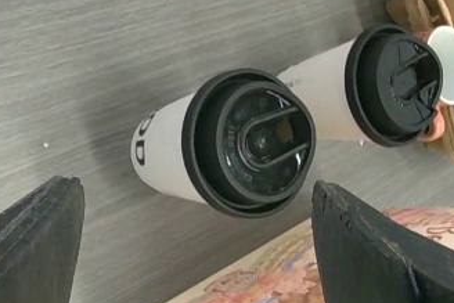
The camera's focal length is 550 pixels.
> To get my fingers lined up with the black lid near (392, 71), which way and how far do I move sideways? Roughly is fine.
Right 5 inches
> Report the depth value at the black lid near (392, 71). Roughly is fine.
15 inches
